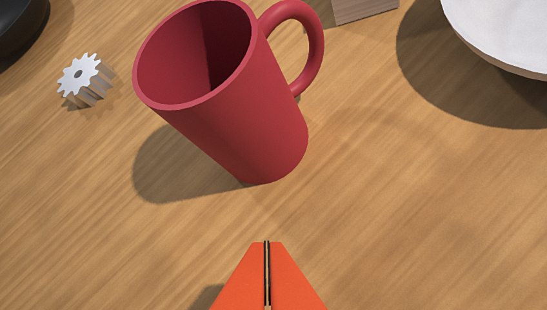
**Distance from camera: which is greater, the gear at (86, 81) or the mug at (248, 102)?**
The gear

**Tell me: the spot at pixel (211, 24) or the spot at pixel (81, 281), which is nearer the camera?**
The spot at pixel (211, 24)

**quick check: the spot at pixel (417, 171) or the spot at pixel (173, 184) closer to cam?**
The spot at pixel (417, 171)

